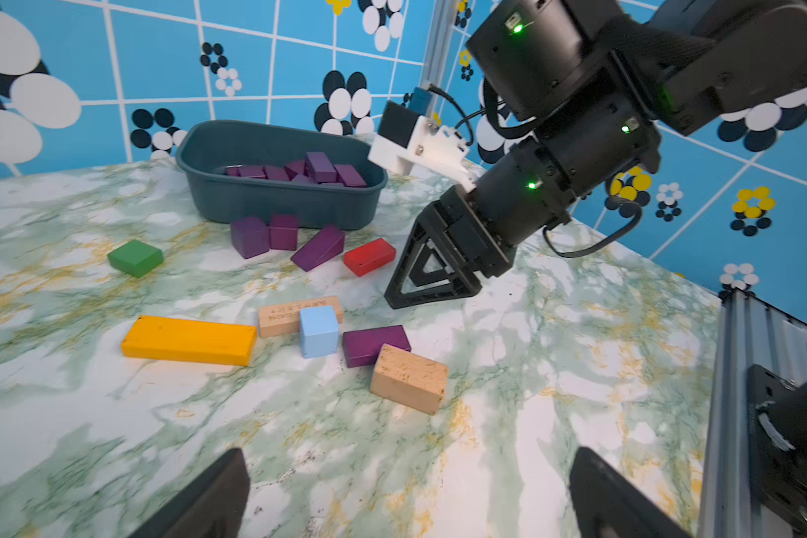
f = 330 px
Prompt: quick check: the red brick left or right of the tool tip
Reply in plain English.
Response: In the photo, the red brick is found to the left of the gripper.

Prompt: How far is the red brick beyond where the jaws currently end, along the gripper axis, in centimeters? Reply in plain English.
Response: Only counting the approach direction, the red brick is forward of the fingertip plane by 30.4 cm.

